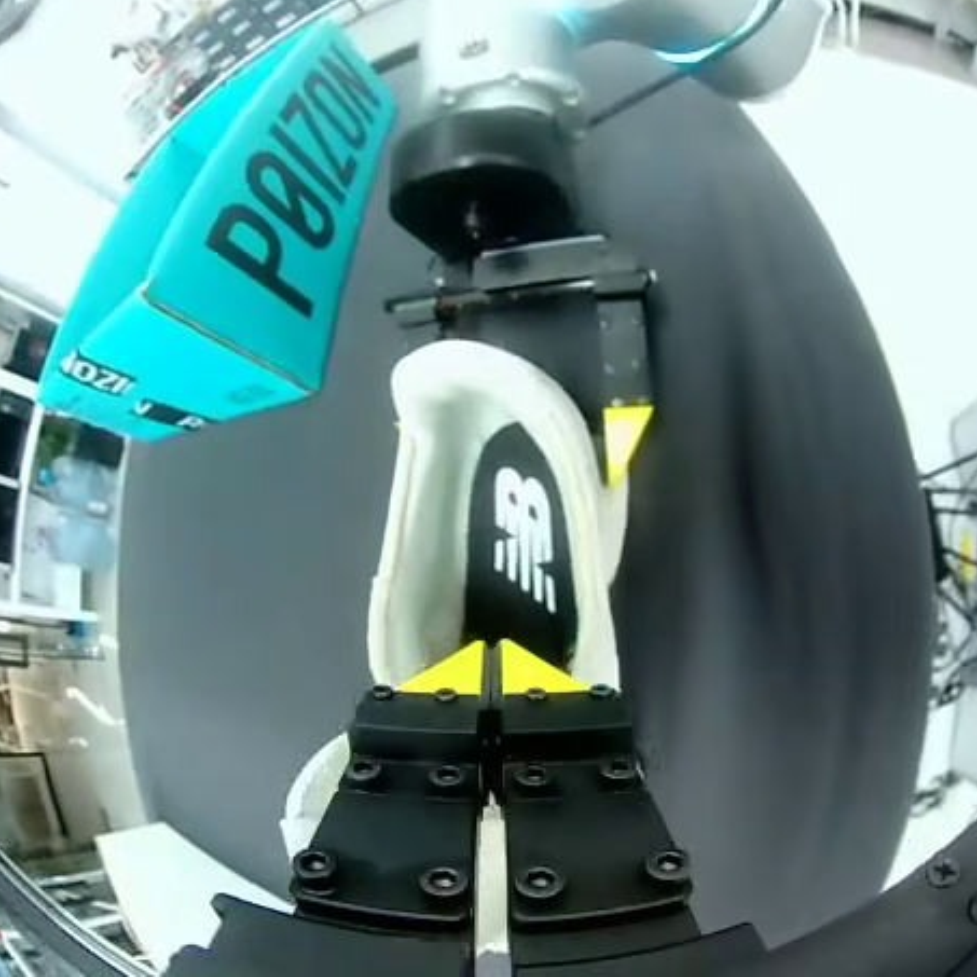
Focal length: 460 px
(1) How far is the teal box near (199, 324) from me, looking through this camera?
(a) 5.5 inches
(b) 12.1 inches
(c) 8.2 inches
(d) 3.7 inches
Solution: c
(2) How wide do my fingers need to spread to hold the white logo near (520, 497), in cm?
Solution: 2.3 centimetres
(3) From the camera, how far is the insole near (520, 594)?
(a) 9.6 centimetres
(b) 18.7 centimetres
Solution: b
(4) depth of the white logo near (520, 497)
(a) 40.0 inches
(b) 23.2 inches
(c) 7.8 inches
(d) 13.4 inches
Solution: c
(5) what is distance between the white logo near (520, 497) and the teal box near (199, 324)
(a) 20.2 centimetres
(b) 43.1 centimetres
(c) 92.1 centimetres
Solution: a
